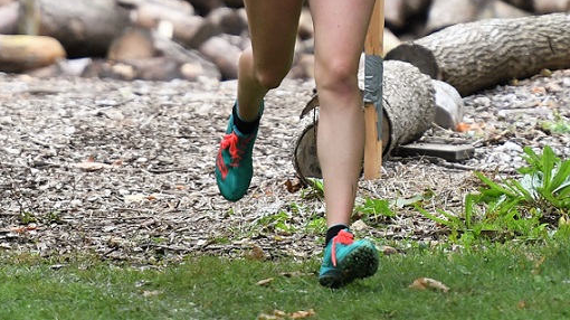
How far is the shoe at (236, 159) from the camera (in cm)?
2155.0
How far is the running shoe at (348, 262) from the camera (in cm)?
2095.0
